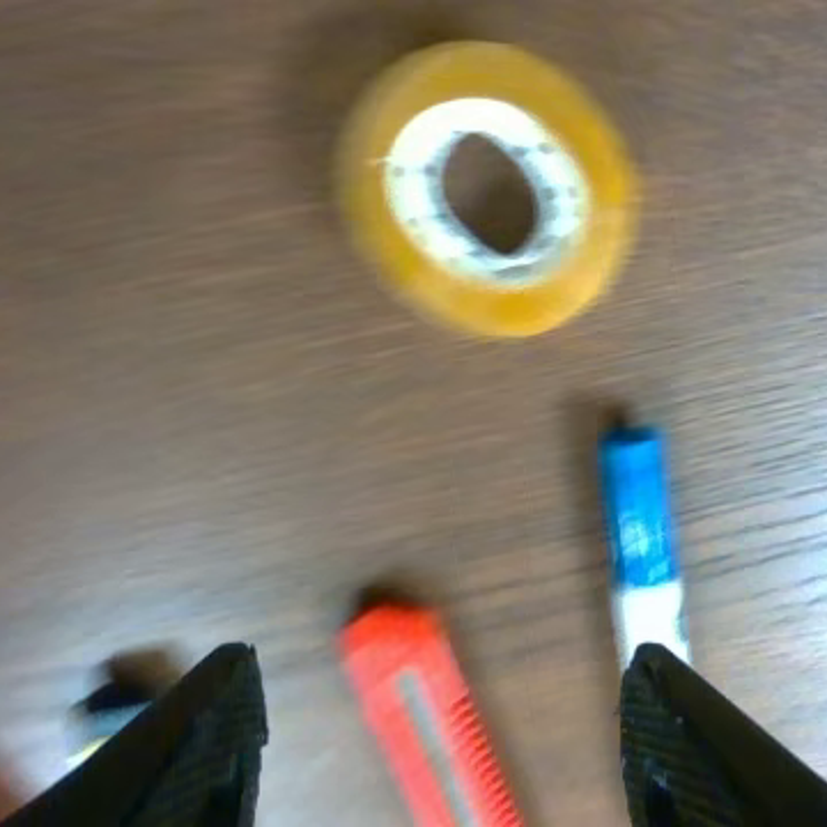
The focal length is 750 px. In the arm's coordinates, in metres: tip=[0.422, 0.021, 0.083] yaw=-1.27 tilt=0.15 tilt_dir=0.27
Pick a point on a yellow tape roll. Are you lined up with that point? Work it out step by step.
Yellow tape roll: pixel (467, 88)
Where the gripper would land: (446, 441)
Gap right in the image ≈ 0.003 m
Gap up in the image ≈ 0.078 m
Image right, in the arm's axes = (cos(yaw), sin(yaw)) = (cos(-1.27), sin(-1.27)) = (0.296, -0.955)
Image up, in the arm's axes = (-sin(yaw), cos(yaw)) = (0.955, 0.296)
Move = gap right × image right + gap up × image up = 0.003 × (0.296, -0.955) + 0.078 × (0.955, 0.296) = (0.075, 0.020) m
New position = tip + move = (0.422, 0.021) + (0.075, 0.020) = (0.497, 0.041) m
Length of the move = √(0.075² + 0.020²) = 0.078 m
Lined up (within 0.02 m)? 0.078 ≥ 0.02, so no
